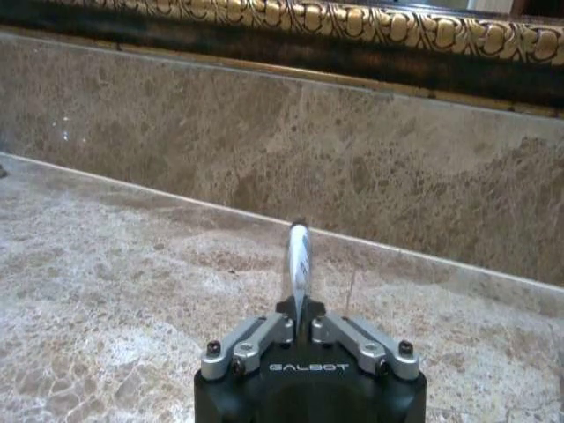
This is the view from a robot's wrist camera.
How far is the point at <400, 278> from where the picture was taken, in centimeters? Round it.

27 centimeters

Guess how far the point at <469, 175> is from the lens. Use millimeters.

282 millimeters

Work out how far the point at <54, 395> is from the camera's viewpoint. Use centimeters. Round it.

15 centimeters

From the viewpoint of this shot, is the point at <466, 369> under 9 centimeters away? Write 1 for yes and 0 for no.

0

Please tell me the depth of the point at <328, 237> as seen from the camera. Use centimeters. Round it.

32 centimeters

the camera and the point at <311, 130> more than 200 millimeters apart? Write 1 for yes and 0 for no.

1

